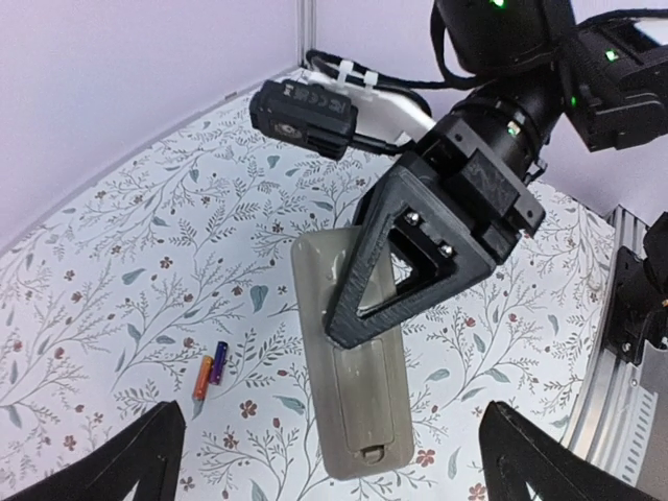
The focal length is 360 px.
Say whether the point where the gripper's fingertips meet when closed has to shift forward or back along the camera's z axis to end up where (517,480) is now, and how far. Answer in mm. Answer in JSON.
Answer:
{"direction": "back", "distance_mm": 18}

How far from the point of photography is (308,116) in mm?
160

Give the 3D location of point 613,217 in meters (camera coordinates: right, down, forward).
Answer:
(0.506, -0.050, 0.501)

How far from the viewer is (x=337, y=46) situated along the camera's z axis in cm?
70.3

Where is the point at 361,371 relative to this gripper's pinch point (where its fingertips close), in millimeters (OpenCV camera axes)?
(14, 5, 65)

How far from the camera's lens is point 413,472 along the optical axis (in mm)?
268

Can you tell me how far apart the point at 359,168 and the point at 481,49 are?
14.08 inches

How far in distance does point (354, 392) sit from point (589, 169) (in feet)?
1.99

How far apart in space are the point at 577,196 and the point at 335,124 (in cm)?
60.8

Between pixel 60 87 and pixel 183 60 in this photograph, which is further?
pixel 183 60

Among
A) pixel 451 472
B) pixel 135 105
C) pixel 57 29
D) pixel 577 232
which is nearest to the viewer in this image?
pixel 451 472

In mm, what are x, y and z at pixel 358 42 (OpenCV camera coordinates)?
(57, -424, 662)

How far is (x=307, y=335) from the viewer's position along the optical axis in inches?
6.48

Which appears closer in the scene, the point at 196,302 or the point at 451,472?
the point at 451,472

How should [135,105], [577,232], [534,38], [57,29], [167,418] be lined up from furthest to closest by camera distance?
[135,105] > [577,232] > [57,29] > [534,38] > [167,418]

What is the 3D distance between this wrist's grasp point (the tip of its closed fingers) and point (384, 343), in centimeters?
7.2

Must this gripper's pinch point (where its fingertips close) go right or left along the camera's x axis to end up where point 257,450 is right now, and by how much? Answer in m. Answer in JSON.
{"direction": "left", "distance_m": 0.066}

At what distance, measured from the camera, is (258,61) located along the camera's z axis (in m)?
0.66

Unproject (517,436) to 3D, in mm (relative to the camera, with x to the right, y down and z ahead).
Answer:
(47, 48, 73)

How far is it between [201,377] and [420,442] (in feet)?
0.69

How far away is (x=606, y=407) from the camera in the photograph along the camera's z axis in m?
0.29

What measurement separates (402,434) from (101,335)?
0.34 meters

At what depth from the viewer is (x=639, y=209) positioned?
1.581ft

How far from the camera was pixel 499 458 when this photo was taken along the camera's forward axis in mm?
80

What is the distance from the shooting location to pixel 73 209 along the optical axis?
443 millimetres

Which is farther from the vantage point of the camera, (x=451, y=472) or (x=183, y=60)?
(x=183, y=60)

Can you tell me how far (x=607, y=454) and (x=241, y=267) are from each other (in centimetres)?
47.0
